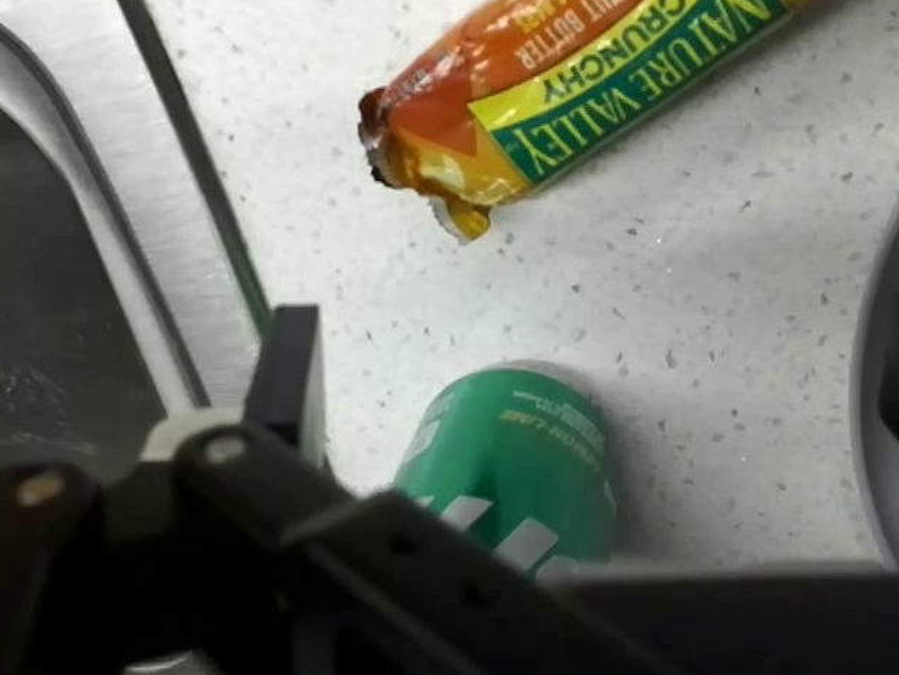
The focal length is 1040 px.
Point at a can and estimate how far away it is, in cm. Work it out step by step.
Position in the image: (503, 467)
Edges: (430, 403), (614, 523)
Span in pixels = √((614 − 430)² + (523 − 403)²) = 220 px
True span ≈ 5.5 cm
Depth = focal length × true span ÷ span in pixels = 1040 × 5.5 ÷ 220 = 26.0 cm
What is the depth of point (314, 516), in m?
0.099
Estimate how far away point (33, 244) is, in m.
0.320
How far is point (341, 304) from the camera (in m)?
0.292
